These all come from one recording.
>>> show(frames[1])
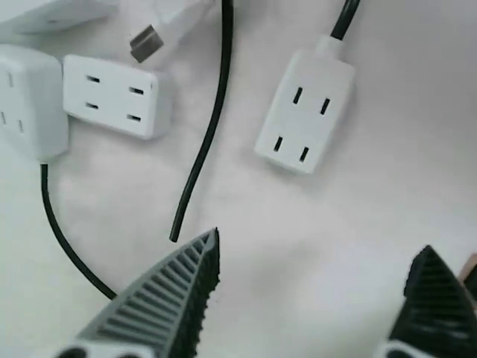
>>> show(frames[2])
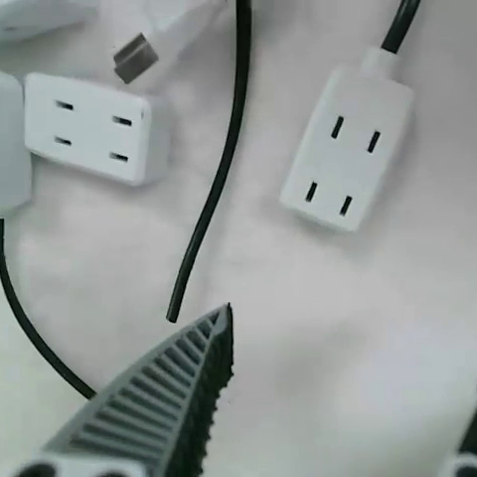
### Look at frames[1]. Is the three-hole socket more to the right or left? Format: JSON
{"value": "left"}

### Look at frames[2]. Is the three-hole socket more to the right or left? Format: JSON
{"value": "left"}

